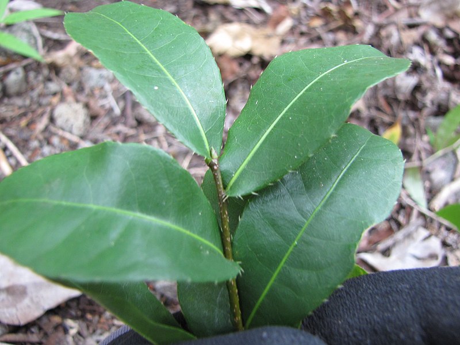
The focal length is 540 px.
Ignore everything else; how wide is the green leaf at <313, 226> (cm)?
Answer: 4
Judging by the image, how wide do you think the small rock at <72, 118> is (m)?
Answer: 0.03
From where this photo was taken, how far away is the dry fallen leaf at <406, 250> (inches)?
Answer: 14
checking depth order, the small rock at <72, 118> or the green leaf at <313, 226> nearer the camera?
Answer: green leaf
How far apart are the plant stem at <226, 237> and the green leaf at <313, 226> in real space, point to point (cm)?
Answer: 3
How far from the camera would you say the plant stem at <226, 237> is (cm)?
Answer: 21
